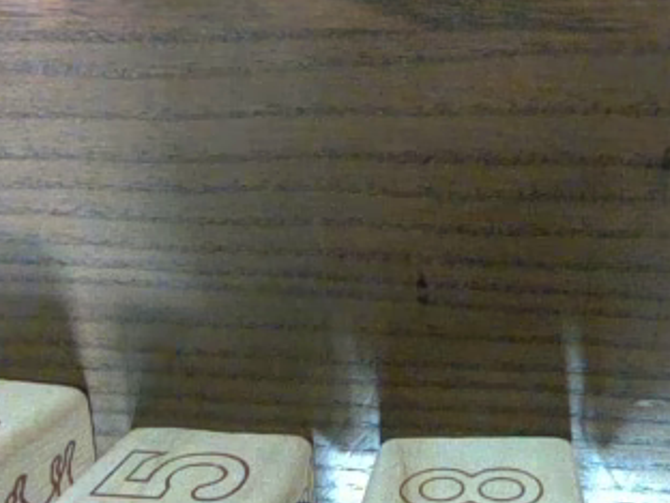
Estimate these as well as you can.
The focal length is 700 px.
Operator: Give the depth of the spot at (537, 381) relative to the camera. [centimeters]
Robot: Roughly 10.0 centimeters from the viewpoint.
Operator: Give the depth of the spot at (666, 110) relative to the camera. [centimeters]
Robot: Roughly 8.9 centimeters from the viewpoint.
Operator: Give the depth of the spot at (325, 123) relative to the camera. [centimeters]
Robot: Roughly 9.9 centimeters from the viewpoint.
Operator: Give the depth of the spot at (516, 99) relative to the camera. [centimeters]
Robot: Roughly 9.3 centimeters from the viewpoint.
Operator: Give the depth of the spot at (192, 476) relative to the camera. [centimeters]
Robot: Roughly 10.0 centimeters from the viewpoint.
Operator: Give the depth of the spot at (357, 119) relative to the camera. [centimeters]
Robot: Roughly 9.8 centimeters from the viewpoint.
